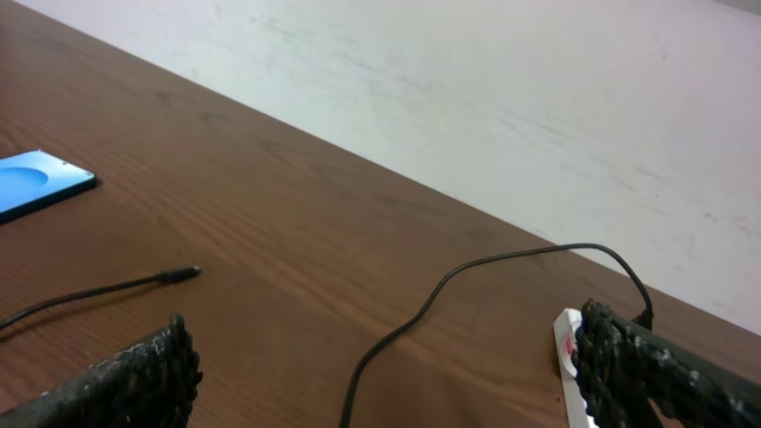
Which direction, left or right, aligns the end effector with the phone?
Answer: left
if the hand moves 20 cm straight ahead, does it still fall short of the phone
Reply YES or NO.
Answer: YES
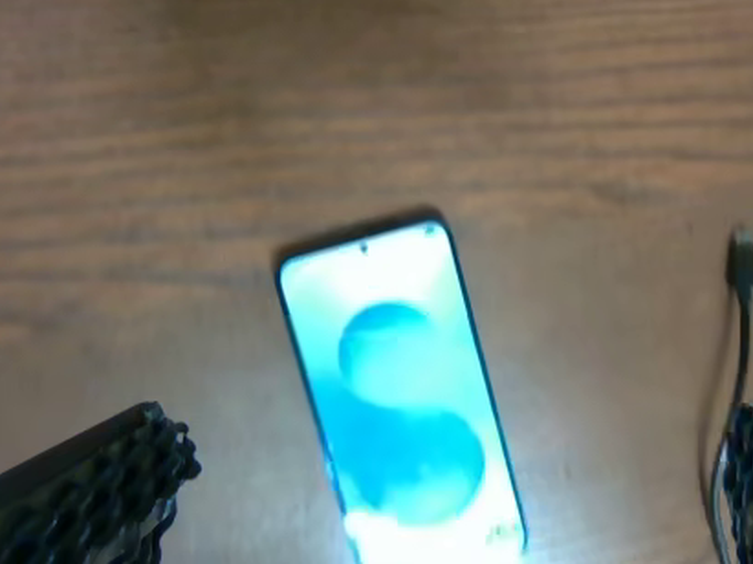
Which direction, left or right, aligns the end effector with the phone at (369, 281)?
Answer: left
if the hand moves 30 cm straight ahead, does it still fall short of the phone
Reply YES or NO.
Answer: NO
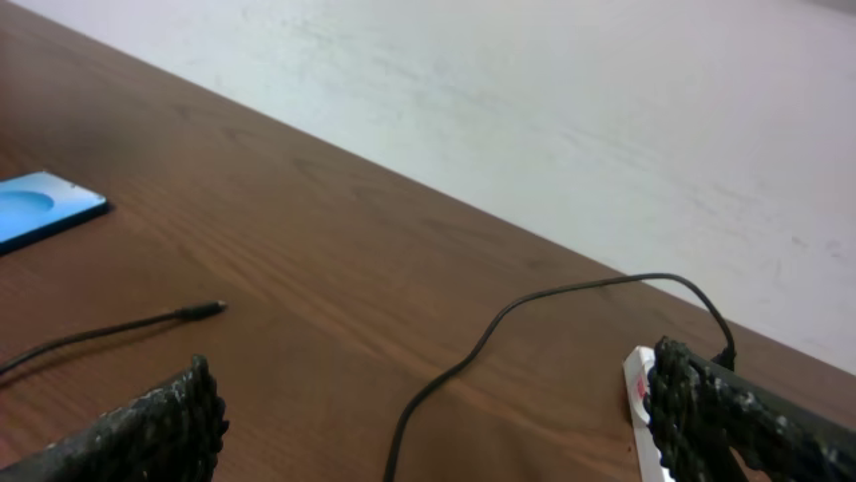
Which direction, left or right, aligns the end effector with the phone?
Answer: left
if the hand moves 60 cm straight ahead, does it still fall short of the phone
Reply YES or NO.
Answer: NO
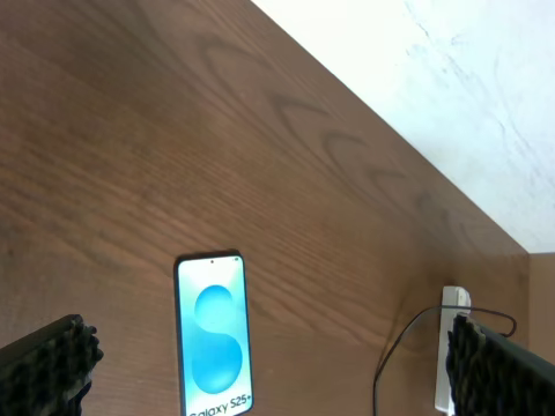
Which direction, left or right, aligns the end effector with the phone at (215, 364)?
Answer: left
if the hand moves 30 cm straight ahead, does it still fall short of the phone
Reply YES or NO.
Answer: NO
